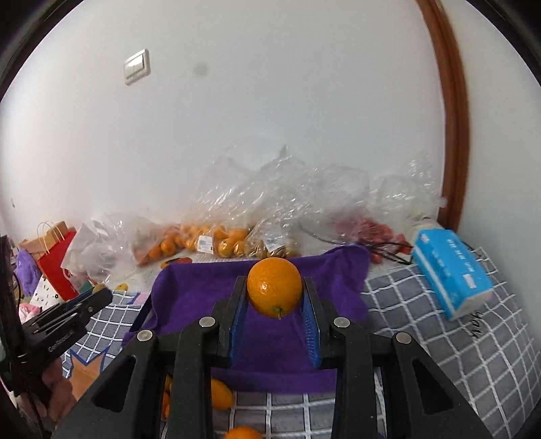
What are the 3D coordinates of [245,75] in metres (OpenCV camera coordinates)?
(-0.062, -0.338, 0.357)

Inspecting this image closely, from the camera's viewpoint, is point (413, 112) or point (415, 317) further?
point (413, 112)

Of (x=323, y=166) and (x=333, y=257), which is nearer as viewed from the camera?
(x=333, y=257)

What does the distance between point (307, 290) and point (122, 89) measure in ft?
2.15

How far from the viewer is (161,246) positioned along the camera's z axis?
18.53 inches

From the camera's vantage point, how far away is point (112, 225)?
0.35 metres

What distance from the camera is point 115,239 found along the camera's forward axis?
0.35 meters

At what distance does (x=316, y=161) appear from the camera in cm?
44.7

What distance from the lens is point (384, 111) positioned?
370 millimetres

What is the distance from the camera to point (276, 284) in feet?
0.33

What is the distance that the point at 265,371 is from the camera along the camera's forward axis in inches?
8.38

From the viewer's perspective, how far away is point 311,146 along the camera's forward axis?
43.0 centimetres

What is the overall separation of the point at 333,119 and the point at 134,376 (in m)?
0.49

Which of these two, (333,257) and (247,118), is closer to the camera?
(333,257)

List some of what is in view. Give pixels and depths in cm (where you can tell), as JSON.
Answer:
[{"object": "bright orange fruit", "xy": [274, 286], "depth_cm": 10.1}, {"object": "purple cloth", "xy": [189, 297], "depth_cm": 34.2}, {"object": "grey checked cover", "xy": [473, 355]}, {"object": "blue tissue pack", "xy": [451, 272], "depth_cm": 21.0}]

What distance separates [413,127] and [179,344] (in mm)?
568

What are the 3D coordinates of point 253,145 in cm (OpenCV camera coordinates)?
(-4.7, -19.0, 43.8)

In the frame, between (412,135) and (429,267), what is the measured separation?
1.074ft
